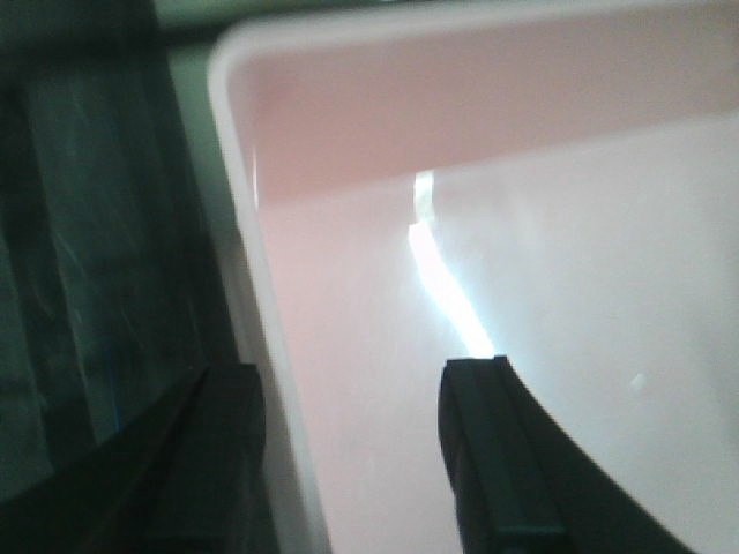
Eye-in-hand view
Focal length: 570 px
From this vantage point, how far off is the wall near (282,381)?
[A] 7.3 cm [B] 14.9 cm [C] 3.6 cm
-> [B] 14.9 cm
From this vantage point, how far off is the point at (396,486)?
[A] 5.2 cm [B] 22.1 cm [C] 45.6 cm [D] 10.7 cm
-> [B] 22.1 cm
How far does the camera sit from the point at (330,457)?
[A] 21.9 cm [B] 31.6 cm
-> [A] 21.9 cm
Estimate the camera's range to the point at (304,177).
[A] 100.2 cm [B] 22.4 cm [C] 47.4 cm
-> [B] 22.4 cm
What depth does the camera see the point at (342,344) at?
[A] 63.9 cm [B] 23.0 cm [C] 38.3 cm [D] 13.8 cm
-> [B] 23.0 cm
